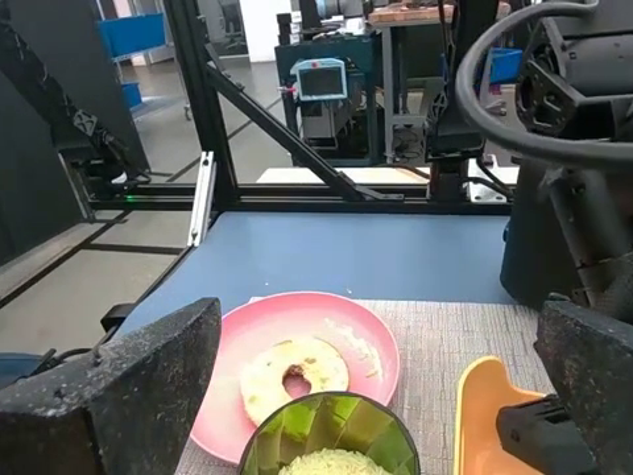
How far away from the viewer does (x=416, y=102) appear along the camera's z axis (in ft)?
9.497

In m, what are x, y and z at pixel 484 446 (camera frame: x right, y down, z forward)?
(0.119, 0.148, 0.296)

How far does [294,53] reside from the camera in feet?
8.371

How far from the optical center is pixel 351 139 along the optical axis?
2896 mm

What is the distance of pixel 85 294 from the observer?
6.857 feet

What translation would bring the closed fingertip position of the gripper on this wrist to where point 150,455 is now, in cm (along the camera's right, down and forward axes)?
(-4.4, 2.0, -3.2)

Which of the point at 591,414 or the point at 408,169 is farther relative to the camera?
the point at 408,169

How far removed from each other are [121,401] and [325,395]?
7.24 inches

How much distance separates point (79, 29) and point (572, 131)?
321.3 cm

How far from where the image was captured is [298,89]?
8.515ft

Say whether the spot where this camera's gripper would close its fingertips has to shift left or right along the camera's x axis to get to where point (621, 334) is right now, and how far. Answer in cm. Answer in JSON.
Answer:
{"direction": "right", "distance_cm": 4.3}

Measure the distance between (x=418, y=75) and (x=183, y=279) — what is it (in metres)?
2.679

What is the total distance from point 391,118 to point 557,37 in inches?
102.27

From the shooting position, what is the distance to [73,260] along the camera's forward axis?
7.869 feet

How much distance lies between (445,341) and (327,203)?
1.022ft

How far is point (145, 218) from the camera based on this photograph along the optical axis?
2.790 metres

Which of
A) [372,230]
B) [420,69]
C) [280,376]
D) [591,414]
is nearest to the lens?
[591,414]

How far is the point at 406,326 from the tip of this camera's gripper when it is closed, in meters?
0.338

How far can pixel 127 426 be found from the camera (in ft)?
0.226

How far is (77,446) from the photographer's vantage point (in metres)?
0.058

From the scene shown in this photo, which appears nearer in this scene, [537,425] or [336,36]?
[537,425]

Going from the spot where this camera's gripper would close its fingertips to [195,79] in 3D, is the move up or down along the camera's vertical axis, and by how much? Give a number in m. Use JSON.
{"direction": "up", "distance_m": 0.242}

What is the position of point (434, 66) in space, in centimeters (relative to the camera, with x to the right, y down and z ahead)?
(77.0, -111.0, 274.3)

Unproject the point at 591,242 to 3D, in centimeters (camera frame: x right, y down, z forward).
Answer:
(13.9, 0.2, 20.8)

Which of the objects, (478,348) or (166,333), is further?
(478,348)

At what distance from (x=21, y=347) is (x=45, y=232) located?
0.919 m

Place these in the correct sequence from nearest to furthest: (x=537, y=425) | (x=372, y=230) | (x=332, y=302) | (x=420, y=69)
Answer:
(x=537, y=425) < (x=332, y=302) < (x=372, y=230) < (x=420, y=69)
